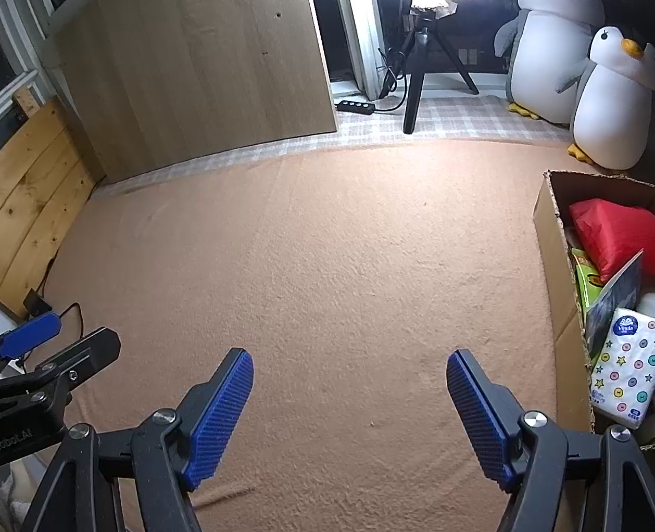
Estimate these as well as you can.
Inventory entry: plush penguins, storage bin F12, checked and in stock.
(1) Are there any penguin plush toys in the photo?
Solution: Yes, there are penguin plush toys at the upper right.
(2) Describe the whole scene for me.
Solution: A tan cloth-like surface fills the middle of the view, with black gripper jaws that have blue ridged pads at the bottom. On the right is an open cardboard box holding a red item and a white package with colorful smiley faces, and two plush penguins sit behind it. Wooden panels and the legs of a black tripod are toward the back and left.
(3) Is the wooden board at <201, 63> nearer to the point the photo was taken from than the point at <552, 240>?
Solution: No.
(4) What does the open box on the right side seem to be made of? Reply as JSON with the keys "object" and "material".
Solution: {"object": "open box", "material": "cardboard"}
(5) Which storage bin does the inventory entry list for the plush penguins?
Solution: The entry lists storage bin F12.
